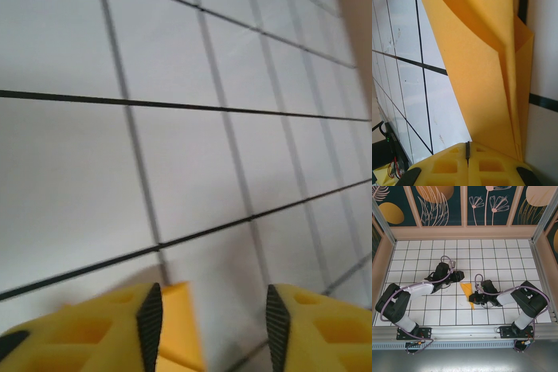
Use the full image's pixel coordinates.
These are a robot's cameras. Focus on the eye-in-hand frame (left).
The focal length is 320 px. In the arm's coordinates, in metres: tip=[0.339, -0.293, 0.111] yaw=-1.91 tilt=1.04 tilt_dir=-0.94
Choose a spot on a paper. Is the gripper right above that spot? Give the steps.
Paper: pixel (175, 328)
Spot straight below the gripper: (75, 293)
Offset right in the picture ≈ 0.060 m
Offset up in the picture ≈ -0.021 m
Picture right, in the arm's axes = (cos(yaw), sin(yaw)) = (cos(-1.91), sin(-1.91)) = (-0.333, -0.943)
Picture up, in the arm's axes = (-sin(yaw), cos(yaw)) = (0.943, -0.333)
Move = offset right × picture right + offset up × picture up = 0.060 × (-0.333, -0.943) + (-0.021) × (0.943, -0.333) = (-0.040, -0.050) m
Target = tip + move = (0.339, -0.293) + (-0.040, -0.050) = (0.299, -0.343) m
Length of the move = √((-0.040)² + (-0.050)²) = 0.064 m
Lined up (within 0.02 m)? 0.064 ≥ 0.02, so no
